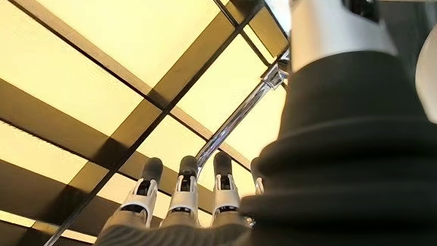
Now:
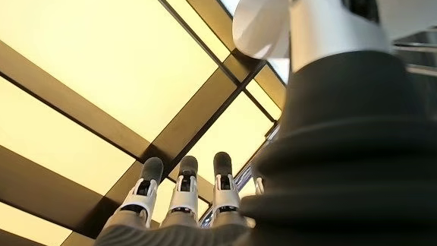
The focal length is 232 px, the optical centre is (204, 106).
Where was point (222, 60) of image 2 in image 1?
[224, 4]
